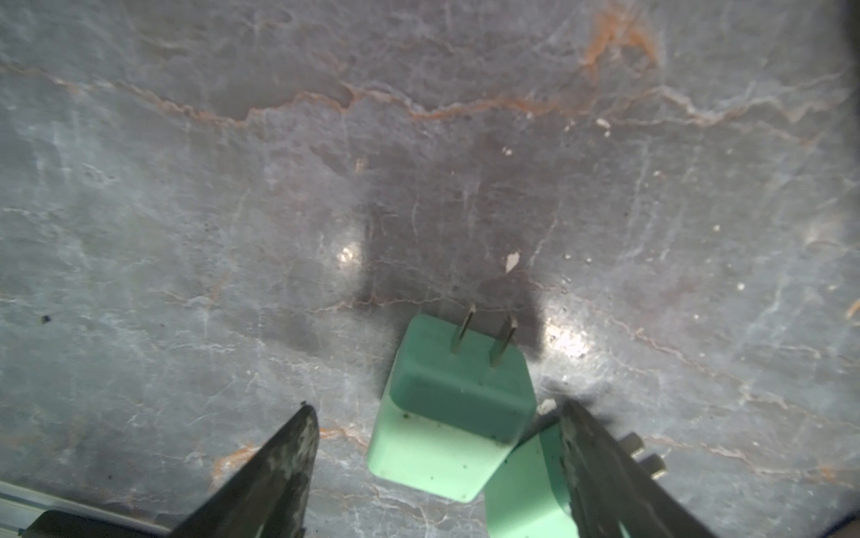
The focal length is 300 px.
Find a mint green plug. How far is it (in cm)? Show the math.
Location: (437, 447)
Edges: (385, 387), (525, 429)
Span in pixels = √((525 - 385)² + (429 - 387)²) = 146 px
Real span ≈ 4.1 cm
Distance from the camera = focal length × real span / span in pixels = 300 × 4.1 / 146 = 8.4 cm
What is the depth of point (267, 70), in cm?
7.9
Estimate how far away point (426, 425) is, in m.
0.085
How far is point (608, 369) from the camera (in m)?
0.108
